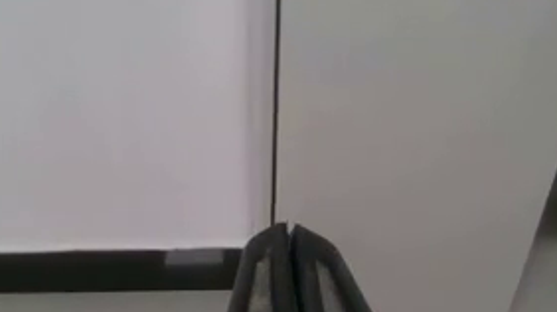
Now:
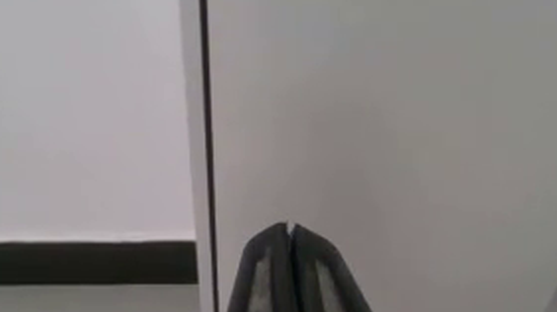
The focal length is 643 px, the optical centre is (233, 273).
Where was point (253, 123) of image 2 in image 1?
[314, 94]
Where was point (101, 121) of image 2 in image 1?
[166, 141]
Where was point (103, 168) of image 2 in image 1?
[164, 182]
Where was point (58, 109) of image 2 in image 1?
[132, 131]
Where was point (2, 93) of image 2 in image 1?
[89, 119]
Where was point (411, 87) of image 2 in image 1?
[421, 66]
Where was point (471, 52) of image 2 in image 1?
[460, 40]
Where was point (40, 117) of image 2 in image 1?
[117, 138]
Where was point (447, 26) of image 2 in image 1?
[443, 23]
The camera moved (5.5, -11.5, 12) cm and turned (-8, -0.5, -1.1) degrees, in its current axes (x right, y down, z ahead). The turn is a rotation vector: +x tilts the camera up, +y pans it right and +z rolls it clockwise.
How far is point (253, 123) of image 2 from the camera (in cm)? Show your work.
Match in image 1: (314, 94)
Lens distortion: small
Without the rotation = (314, 94) rotated by (8, 0.5, 1.1) degrees = (328, -6)
Shift in y = -6 - 123 = -129 px
Pixels from centre = -6 - 273 = -279 px
Depth = (focal length × move down - pixels from centre × move ahead) / shift = (643 × (-11.5) - (-279) × 12) / (-129) = (-7394.5 - (-3348)) / (-129) = -4046.5 / (-129) = 31.4 cm
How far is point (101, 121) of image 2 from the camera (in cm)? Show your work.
Match in image 1: (166, 141)
Lens distortion: small
Without the rotation = (166, 141) rotated by (8, 0.5, 1.1) degrees = (173, 43)
Shift in y = 43 - 121 = -78 px
Pixels from centre = 43 - 273 = -230 px
Depth = (focal length × move down - pixels from centre × move ahead) / shift = (643 × (-11.5) - (-230) × 12) / (-78) = (-7394.5 - (-2760)) / (-78) = -4634.5 / (-78) = 59.4 cm
